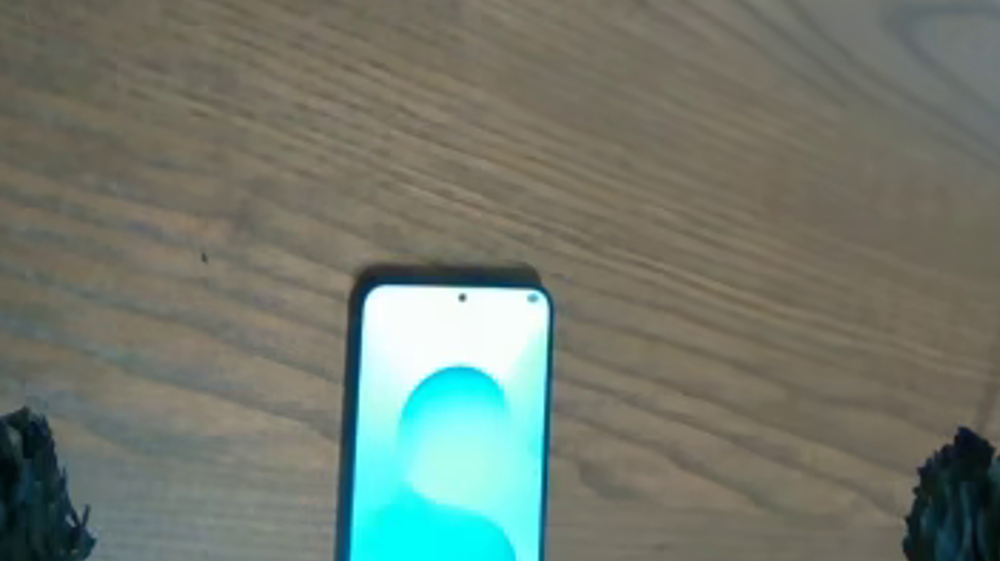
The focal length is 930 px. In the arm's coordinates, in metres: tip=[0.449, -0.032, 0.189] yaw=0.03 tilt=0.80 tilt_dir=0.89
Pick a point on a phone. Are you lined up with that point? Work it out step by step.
Phone: at (445, 405)
Where the gripper would land if lowered straight down: (95, 361)
Gap right in the image ~ 0.107 m
Gap up in the image ~ -0.017 m
Image right, in the arm's axes = (cos(yaw), sin(yaw)) = (cos(0.03), sin(0.03)) = (1.000, 0.030)
Image up, in the arm's axes = (-sin(yaw), cos(yaw)) = (-0.030, 1.000)
Move = gap right * image right + gap up * image up = 0.107 * (1.000, 0.030) + (-0.017) * (-0.030, 1.000) = (0.108, -0.014) m
New position = tip + move = (0.449, -0.032) + (0.108, -0.014) = (0.557, -0.046) m
Distance to move = sqrt(0.108**2 + (-0.014)**2) = 0.109 m
Lined up (within 0.02 m)? 0.109 >= 0.02, so no
